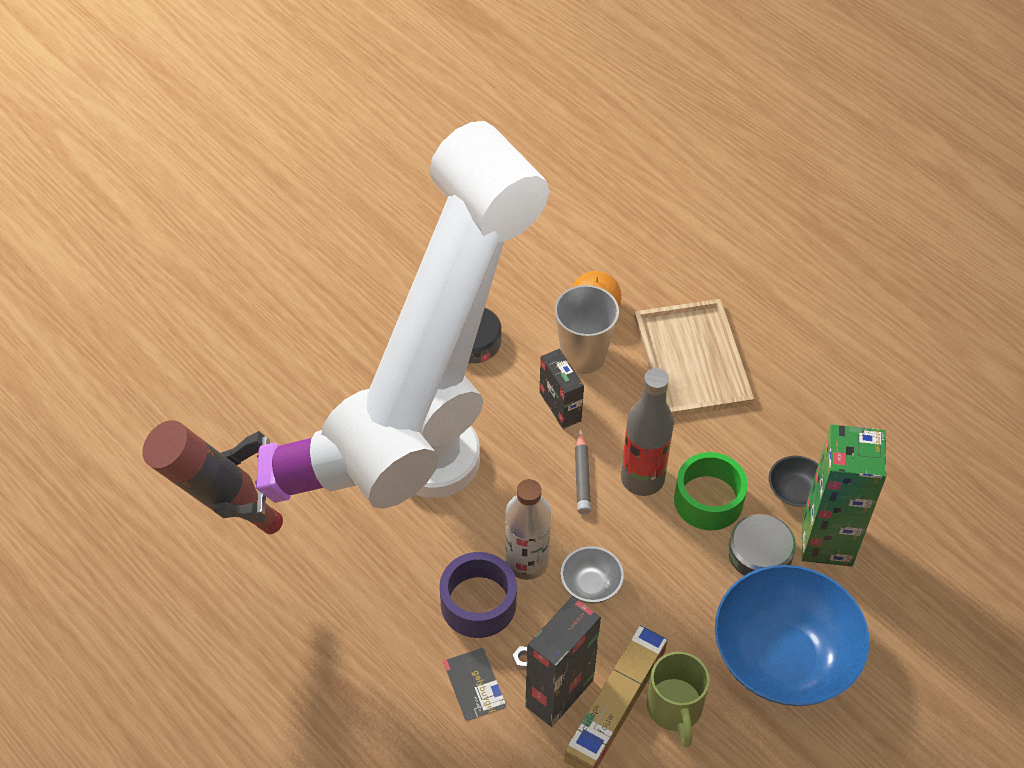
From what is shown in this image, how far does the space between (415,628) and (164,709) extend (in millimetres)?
324

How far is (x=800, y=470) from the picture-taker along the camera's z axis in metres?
2.166

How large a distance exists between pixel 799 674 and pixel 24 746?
0.954 meters

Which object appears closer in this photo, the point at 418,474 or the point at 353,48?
the point at 418,474

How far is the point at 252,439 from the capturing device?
1.899m

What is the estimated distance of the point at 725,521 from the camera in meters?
2.107

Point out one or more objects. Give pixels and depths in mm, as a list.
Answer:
- card (474, 684): 1989 mm
- box (615, 700): 1939 mm

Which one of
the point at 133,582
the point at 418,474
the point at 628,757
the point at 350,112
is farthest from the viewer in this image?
the point at 350,112

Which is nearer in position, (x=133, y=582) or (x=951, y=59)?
(x=133, y=582)

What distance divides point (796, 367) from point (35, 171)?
120.1 cm

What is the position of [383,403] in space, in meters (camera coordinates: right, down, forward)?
(-0.144, 0.022, 1.792)

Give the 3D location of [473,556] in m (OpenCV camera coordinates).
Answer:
(-0.049, 0.220, 2.040)

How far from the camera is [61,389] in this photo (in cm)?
224.4

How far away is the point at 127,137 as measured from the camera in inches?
99.39

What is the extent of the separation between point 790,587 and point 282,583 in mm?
652

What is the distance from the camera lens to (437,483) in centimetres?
211.8

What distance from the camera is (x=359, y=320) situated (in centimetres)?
231.8

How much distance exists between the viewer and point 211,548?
2098 millimetres
